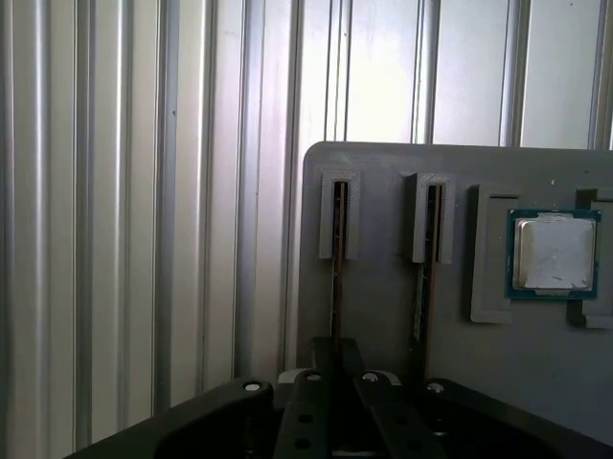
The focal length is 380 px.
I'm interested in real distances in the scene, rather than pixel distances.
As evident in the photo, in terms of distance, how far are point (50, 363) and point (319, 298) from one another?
0.454 feet

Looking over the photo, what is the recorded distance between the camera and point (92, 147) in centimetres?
17.8

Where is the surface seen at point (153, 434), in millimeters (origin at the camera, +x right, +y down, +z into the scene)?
(-33, 44, 81)

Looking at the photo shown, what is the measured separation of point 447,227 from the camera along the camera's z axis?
0.145 metres

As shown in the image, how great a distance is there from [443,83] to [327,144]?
0.195 ft

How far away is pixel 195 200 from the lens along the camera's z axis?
0.582 ft

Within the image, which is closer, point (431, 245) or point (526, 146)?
point (431, 245)

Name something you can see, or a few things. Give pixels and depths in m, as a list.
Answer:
- tray [383,172]: 0.164 m
- ram [334,292]: 0.166 m
- chip [555,252]: 0.152 m

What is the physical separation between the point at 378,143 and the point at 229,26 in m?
0.088

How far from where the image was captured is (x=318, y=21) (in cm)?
17.0

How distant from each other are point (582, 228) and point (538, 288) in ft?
0.098

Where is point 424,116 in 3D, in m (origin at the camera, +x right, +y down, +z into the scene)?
(0.053, -0.053, 0.169)

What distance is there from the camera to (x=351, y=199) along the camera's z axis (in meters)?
0.156

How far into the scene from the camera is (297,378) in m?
0.117

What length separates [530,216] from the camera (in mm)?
153

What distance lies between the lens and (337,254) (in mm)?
154

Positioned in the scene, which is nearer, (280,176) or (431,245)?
(431,245)
